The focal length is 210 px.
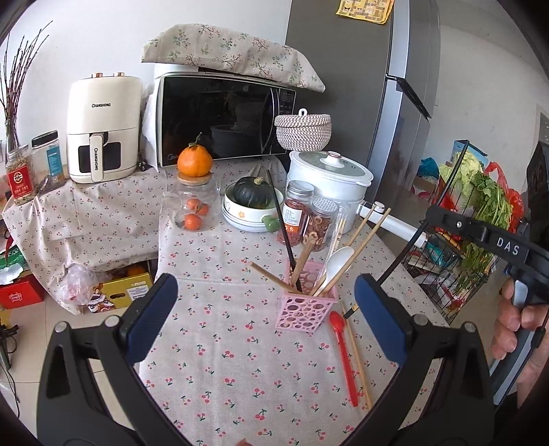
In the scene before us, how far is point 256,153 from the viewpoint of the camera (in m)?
0.68

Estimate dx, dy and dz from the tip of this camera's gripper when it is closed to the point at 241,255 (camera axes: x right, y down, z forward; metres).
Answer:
(-0.051, 0.050, 0.317)

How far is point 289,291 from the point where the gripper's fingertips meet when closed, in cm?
14.8

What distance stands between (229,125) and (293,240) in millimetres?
371

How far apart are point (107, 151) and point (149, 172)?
0.15 m

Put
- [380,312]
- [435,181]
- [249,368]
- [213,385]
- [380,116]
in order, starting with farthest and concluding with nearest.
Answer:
[435,181] → [380,116] → [249,368] → [213,385] → [380,312]

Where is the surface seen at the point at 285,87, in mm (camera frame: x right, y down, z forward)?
(69, -423, 604)

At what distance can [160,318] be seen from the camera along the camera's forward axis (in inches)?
3.25

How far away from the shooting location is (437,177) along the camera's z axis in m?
1.94

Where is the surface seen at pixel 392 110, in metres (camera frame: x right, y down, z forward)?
(0.427, -0.353, 0.550)

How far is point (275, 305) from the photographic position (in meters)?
0.35

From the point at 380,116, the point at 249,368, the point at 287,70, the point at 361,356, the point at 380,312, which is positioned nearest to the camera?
the point at 380,312

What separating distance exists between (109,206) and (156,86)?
34.1 cm

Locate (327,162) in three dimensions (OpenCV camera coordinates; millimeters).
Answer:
(164, -140, 523)

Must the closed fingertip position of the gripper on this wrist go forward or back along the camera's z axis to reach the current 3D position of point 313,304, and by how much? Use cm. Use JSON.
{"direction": "forward", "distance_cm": 13.7}

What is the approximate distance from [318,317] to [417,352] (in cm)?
25.9

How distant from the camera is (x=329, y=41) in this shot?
616 mm

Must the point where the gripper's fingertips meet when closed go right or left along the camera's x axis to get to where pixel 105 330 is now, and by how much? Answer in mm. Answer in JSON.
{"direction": "left", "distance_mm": 62}

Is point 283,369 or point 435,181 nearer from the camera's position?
point 283,369

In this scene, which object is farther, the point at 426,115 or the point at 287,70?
the point at 426,115

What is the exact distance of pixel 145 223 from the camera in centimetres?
56.3

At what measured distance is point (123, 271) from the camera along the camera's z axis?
554 millimetres

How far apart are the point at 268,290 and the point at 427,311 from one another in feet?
1.21

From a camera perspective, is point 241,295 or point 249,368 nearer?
point 249,368

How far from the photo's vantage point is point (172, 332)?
267mm

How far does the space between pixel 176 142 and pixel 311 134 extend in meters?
0.35

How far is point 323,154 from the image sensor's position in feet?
1.95
